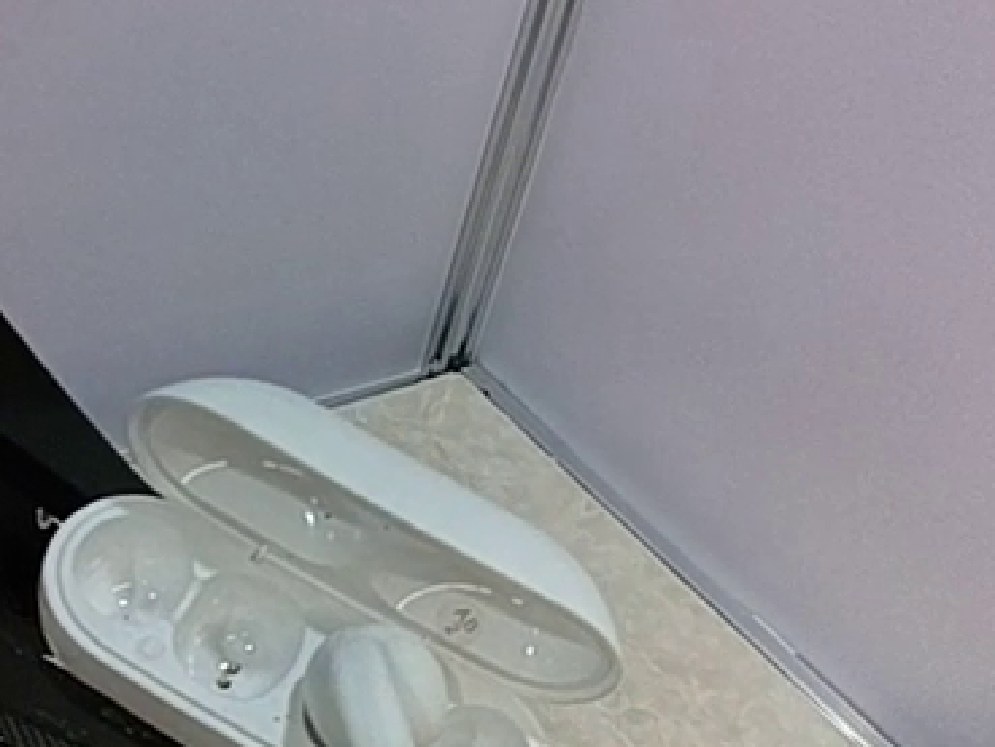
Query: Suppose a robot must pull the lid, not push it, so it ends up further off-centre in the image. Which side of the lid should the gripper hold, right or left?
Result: left
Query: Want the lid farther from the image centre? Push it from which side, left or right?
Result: right
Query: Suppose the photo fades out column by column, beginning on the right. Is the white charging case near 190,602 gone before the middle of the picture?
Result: no
